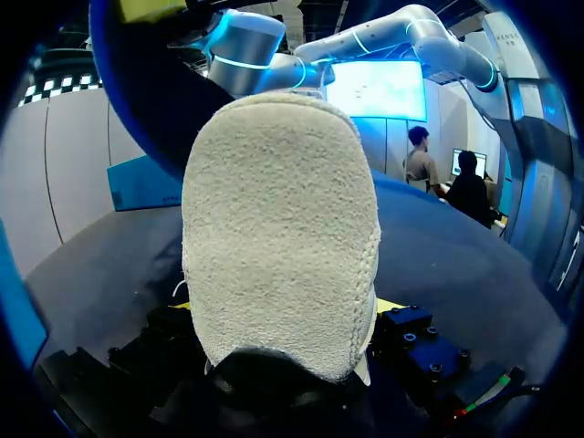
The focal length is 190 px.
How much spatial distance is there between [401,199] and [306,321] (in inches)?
17.23

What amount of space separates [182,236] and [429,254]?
0.338 metres

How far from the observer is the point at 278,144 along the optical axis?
4.7 centimetres

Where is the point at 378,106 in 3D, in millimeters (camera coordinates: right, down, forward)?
(866, -1157, 1510)

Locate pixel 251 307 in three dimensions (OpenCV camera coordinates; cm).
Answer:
(-1.1, 2.3, 5.0)

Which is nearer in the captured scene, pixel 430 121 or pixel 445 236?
pixel 445 236

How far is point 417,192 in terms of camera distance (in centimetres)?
45.3

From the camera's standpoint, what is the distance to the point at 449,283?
13.6 centimetres

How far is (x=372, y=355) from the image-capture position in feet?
0.218

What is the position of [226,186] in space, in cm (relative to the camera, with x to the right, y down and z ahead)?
(-1.7, -1.0, 5.0)

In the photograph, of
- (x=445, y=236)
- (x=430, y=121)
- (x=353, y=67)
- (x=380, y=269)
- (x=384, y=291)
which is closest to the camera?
(x=384, y=291)

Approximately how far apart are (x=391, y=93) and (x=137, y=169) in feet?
6.645

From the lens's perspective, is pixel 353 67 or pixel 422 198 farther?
pixel 353 67

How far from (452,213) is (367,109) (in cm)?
176.7

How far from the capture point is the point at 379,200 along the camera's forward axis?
0.388 m

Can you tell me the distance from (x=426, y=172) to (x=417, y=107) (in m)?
0.642

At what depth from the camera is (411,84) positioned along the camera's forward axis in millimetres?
1182

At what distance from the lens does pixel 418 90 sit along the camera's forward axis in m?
1.176

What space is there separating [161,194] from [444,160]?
2851 mm

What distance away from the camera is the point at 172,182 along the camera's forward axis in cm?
38.9

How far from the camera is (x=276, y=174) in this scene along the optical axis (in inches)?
1.89

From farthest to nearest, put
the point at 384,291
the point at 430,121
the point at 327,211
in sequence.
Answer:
the point at 430,121, the point at 384,291, the point at 327,211

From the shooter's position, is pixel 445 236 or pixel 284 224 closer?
pixel 284 224
